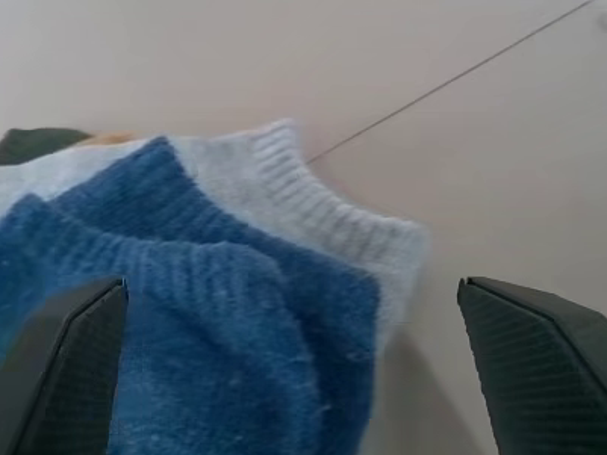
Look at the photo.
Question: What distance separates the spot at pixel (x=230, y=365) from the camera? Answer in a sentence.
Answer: The z-distance from the camera to the spot at pixel (x=230, y=365) is 111 millimetres.

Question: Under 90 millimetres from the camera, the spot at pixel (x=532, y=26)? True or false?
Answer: false

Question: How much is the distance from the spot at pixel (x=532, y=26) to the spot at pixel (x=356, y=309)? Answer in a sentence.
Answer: The real-world distance between the spot at pixel (x=532, y=26) and the spot at pixel (x=356, y=309) is approximately 129 millimetres.

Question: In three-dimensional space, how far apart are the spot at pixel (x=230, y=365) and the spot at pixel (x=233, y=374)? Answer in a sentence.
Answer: The actual distance between the spot at pixel (x=230, y=365) and the spot at pixel (x=233, y=374) is close to 2 millimetres.

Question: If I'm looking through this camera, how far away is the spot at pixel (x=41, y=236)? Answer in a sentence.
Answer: The estimated depth of the spot at pixel (x=41, y=236) from the camera is 134 millimetres.

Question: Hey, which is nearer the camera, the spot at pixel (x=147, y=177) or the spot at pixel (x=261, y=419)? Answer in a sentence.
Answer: In the comparison between the spot at pixel (x=147, y=177) and the spot at pixel (x=261, y=419), the closer to the camera is the spot at pixel (x=261, y=419).

